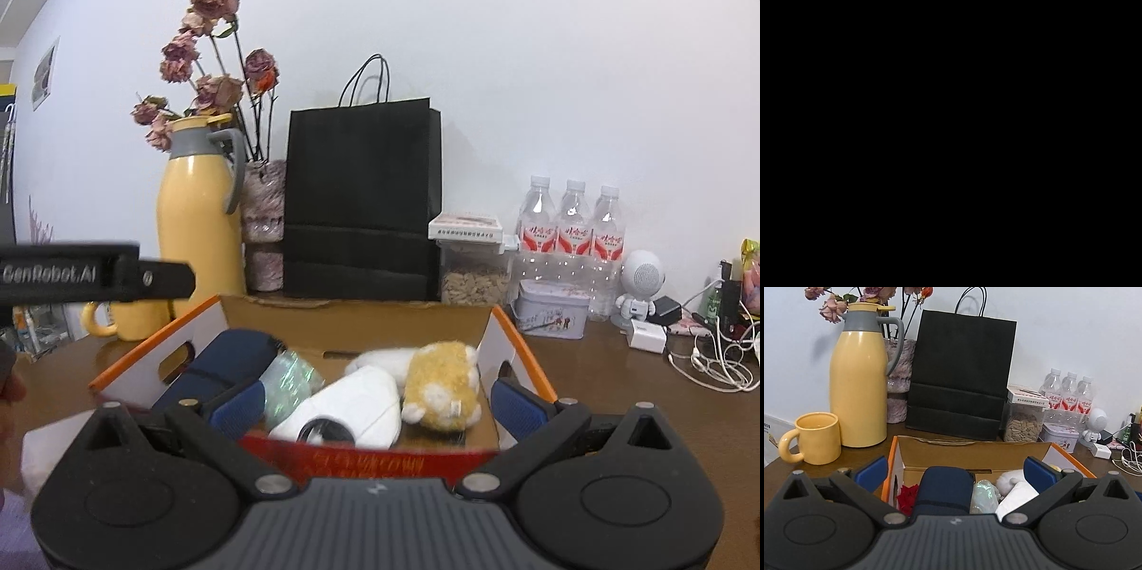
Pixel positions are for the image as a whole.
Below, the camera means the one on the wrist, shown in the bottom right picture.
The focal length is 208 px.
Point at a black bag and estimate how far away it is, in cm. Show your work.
Position in the image: (961, 377)
Edges: (914, 353), (1009, 367)
Apparent size = sqrt((1009 - 914)^2 + (367 - 353)^2) = 96 px
Physical size: about 24.7 cm
Depth = focal length * physical size / apparent size = 208 * 24.7 / 96 = 53.5 cm
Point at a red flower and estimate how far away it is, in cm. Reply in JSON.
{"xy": [907, 496], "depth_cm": 27.1}
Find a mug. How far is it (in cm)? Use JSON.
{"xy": [816, 437], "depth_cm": 31.0}
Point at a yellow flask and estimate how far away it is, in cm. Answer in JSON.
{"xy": [860, 386], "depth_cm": 38.6}
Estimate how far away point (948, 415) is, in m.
0.550
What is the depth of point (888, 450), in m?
0.436
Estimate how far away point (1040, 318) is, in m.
0.565
